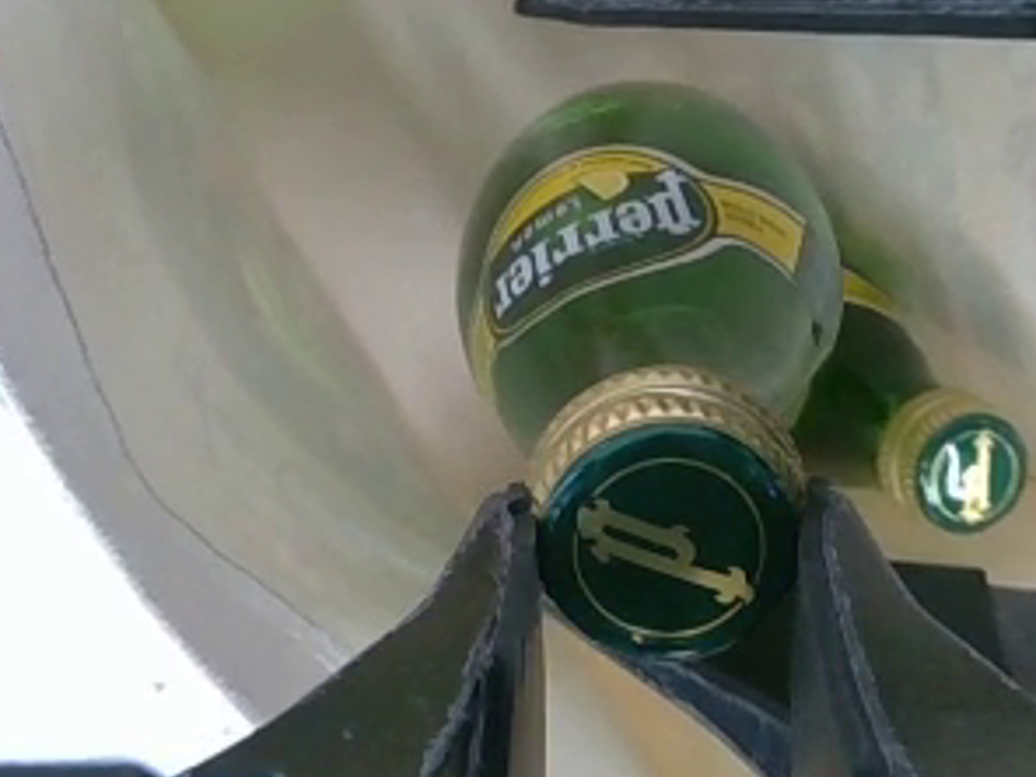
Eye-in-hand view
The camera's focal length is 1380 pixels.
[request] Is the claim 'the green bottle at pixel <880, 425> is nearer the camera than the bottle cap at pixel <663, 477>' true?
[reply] no
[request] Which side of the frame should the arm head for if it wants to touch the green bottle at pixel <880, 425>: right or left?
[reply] right
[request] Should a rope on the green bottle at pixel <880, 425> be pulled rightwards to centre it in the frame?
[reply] no
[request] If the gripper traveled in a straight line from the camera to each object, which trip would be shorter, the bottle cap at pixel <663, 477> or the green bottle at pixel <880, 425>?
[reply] the bottle cap
